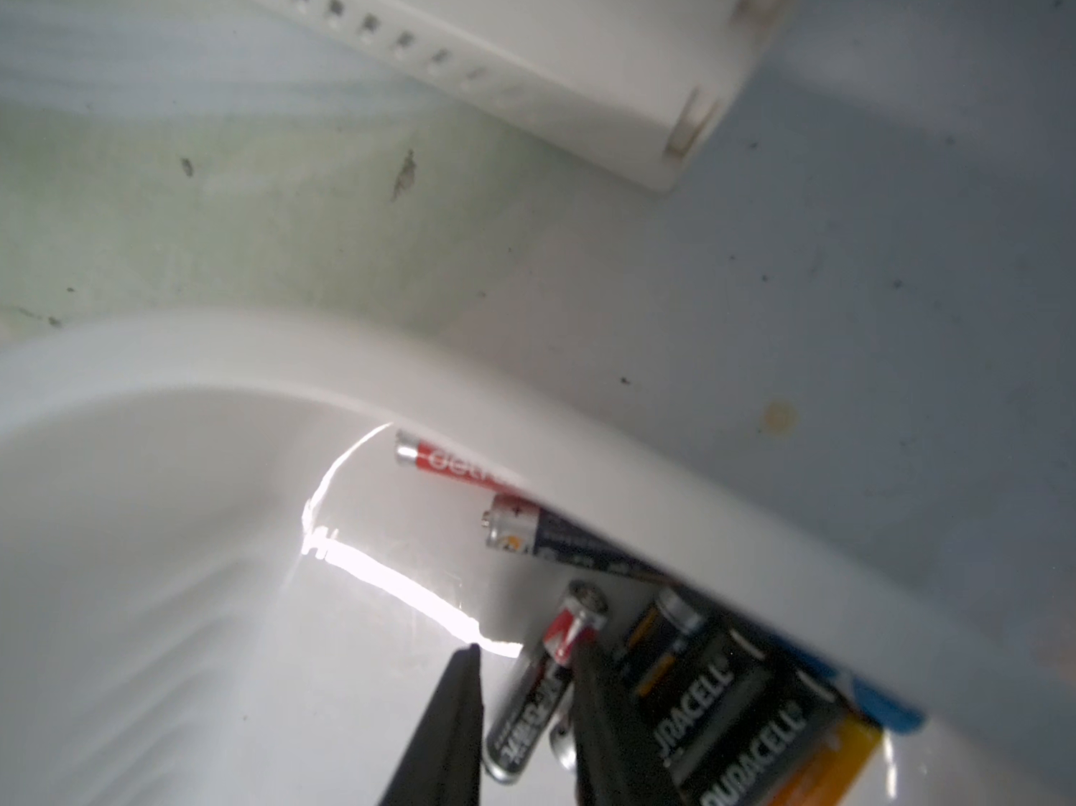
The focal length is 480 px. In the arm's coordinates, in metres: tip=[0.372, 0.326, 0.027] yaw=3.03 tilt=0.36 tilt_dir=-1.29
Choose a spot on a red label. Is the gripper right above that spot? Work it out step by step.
Red label: pixel (452, 459)
Where the gripper would land: (520, 634)
Error right in the picture ≈ -0.014 m
Error up in the picture ≈ 0.036 m
Picture right, in the arm's axes = (cos(yaw), sin(yaw)) = (cos(3.03), sin(3.03)) = (-0.994, 0.111)
Picture up, in the arm's axes = (-sin(yaw), cos(yaw)) = (-0.111, -0.994)
Move = error right × picture right + error up × picture up = -0.014 × (-0.994, 0.111) + 0.036 × (-0.111, -0.994) = (0.010, -0.037) m
New position = tip + move = (0.372, 0.326) + (0.010, -0.037) = (0.382, 0.289) m
Length of the move = √(0.010² + (-0.037)²) = 0.038 m
Lined up (within 0.02 m)? 0.038 ≥ 0.02, so no
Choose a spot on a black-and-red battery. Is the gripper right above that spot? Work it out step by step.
Black-and-red battery: pixel (519, 721)
Where the gripper would land: (520, 634)
Error right in the picture ≈ 0.001 m
Error up in the picture ≈ -0.016 m
Picture right, in the arm's axes = (cos(yaw), sin(yaw)) = (cos(3.03), sin(3.03)) = (-0.994, 0.111)
Picture up, in the arm's axes = (-sin(yaw), cos(yaw)) = (-0.111, -0.994)
Move = error right × picture right + error up × picture up = 0.001 × (-0.994, 0.111) + (-0.016) × (-0.111, -0.994) = (0.001, 0.016) m
New position = tip + move = (0.372, 0.326) + (0.001, 0.016) = (0.373, 0.342) m
Length of the move = √(0.001² + 0.016²) = 0.016 m
Lined up (within 0.02 m)? 0.016 < 0.02, so yes
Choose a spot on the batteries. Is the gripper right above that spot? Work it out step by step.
Batteries: pixel (574, 533)
Where the gripper would land: (520, 634)
Error right in the picture ≈ 0.010 m
Error up in the picture ≈ 0.023 m
Picture right, in the arm's axes = (cos(yaw), sin(yaw)) = (cos(3.03), sin(3.03)) = (-0.994, 0.111)
Picture up, in the arm's axes = (-sin(yaw), cos(yaw)) = (-0.111, -0.994)
Move = error right × picture right + error up × picture up = 0.010 × (-0.994, 0.111) + 0.023 × (-0.111, -0.994) = (-0.012, -0.022) m
New position = tip + move = (0.372, 0.326) + (-0.012, -0.022) = (0.360, 0.304) m
Length of the move = √((-0.012)² + (-0.022)²) = 0.025 m
Lined up (within 0.02 m)? 0.025 ≥ 0.02, so no
